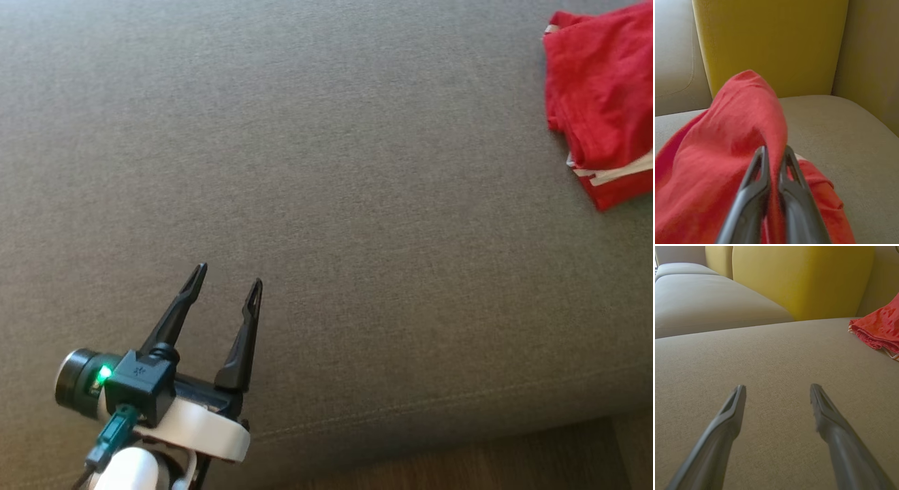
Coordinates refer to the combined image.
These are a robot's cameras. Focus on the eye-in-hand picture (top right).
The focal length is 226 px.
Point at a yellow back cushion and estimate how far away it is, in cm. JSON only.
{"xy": [770, 19], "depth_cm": 42.0}
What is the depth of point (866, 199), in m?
0.268
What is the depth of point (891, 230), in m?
0.239
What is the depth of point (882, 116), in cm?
41.2
